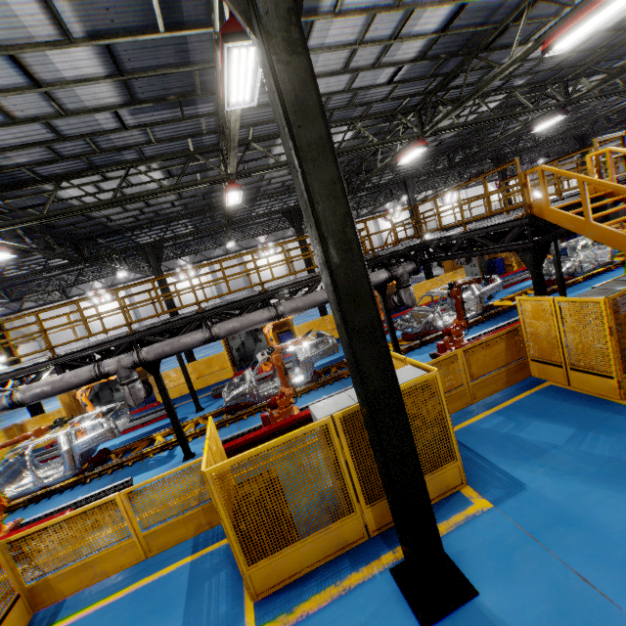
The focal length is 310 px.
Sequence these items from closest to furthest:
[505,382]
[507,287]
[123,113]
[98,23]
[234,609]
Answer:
[234,609], [98,23], [123,113], [505,382], [507,287]

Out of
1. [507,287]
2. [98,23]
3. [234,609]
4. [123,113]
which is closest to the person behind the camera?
[234,609]

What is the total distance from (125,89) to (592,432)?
11619 millimetres

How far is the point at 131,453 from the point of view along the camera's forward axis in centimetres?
1087

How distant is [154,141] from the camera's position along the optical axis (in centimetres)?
877

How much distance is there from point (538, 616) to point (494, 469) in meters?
2.43

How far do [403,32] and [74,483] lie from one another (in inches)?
624

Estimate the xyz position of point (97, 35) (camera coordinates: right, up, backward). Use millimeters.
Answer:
(-3577, 4599, -5191)

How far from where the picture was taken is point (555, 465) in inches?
217

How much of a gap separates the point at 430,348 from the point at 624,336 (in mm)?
6395

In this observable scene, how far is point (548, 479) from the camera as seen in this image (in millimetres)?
5262

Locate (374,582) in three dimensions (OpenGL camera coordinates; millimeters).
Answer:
(876, -3861, -4484)

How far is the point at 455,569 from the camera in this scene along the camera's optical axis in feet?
14.1

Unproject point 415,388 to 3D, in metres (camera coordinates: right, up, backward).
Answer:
(1.71, -1.27, -5.25)

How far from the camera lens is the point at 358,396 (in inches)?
153

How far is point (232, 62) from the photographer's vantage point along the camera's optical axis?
15.1ft

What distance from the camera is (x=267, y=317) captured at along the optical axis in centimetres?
941

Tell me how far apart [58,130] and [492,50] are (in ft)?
39.6

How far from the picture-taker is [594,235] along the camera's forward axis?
6.44 metres

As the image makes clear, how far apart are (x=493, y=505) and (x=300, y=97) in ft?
21.1

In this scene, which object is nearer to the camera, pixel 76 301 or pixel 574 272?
pixel 76 301

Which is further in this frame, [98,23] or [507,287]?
[507,287]

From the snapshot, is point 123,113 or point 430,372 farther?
point 123,113
